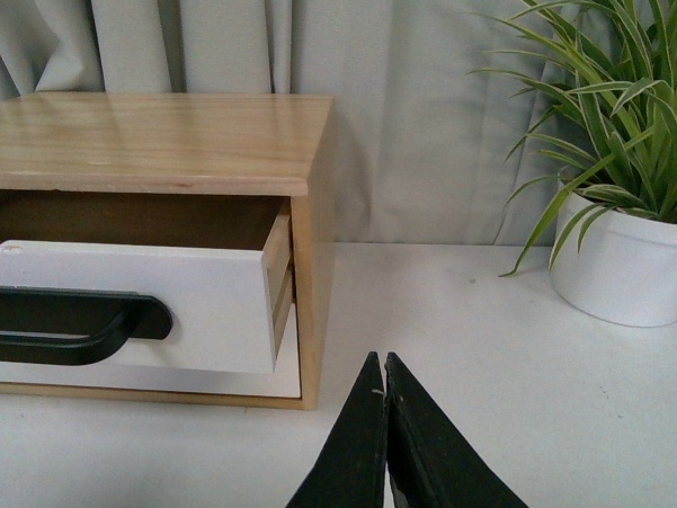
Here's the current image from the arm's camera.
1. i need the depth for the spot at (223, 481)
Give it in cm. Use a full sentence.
The spot at (223, 481) lies at roughly 32.5 cm from the camera.
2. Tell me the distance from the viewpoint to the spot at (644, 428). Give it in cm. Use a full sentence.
The spot at (644, 428) has a depth from the camera of 37.1 cm.
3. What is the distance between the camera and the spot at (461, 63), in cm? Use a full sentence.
From where the picture was taken, the spot at (461, 63) is about 51.3 cm away.
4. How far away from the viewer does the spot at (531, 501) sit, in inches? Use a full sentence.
Relative to the camera, the spot at (531, 501) sits at a depth of 12.4 in.
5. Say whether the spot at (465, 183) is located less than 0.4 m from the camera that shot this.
Nope.
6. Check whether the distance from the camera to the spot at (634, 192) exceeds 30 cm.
Yep.
